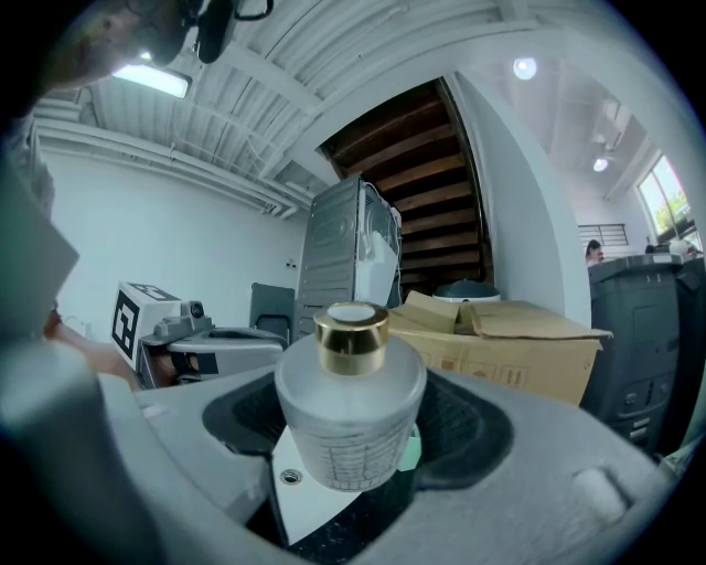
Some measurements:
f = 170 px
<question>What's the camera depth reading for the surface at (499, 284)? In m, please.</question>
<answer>1.5 m</answer>
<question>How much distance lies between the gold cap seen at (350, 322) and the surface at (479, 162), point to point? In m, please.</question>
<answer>2.2 m</answer>
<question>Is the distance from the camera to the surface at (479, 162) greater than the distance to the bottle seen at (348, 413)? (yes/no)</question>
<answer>yes</answer>
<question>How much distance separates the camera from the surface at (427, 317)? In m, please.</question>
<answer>0.7 m</answer>
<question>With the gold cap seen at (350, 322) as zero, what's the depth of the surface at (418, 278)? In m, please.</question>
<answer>2.5 m</answer>
